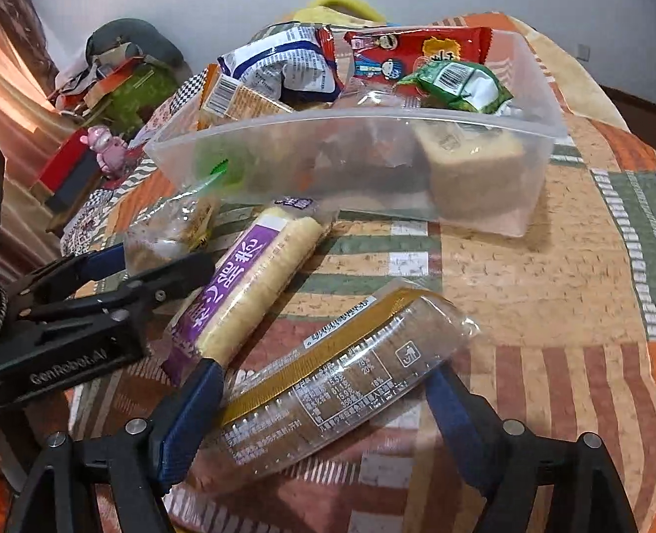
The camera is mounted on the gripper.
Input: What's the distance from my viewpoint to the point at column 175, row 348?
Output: Around 134 mm.
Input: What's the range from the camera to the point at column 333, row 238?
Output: Around 171 mm.
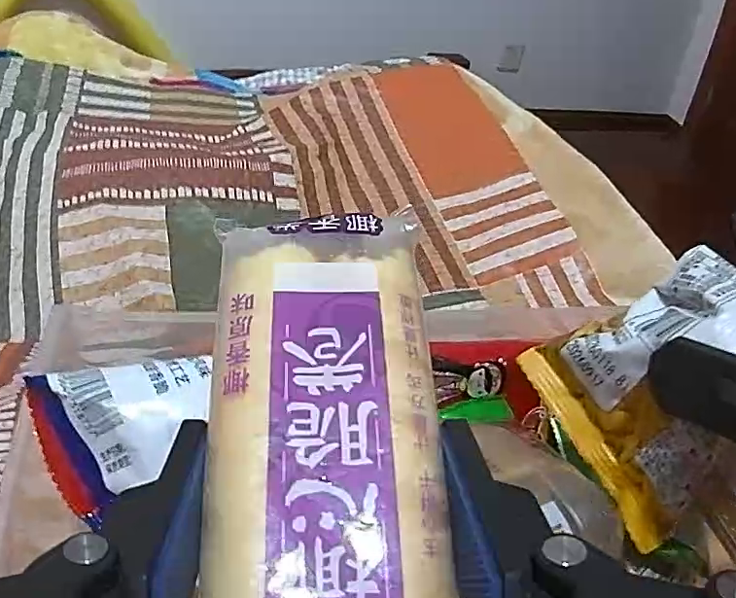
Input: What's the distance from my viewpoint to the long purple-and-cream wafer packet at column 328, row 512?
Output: Around 96 mm.
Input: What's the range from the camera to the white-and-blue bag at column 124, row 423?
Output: Around 143 mm.
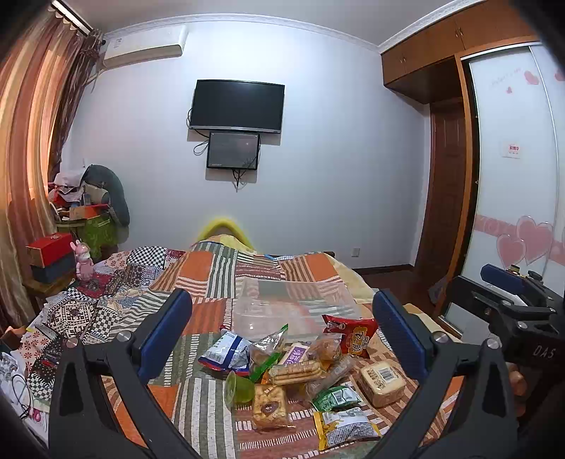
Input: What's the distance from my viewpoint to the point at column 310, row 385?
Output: Around 253 mm.
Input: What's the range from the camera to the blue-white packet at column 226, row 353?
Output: Around 315 mm.
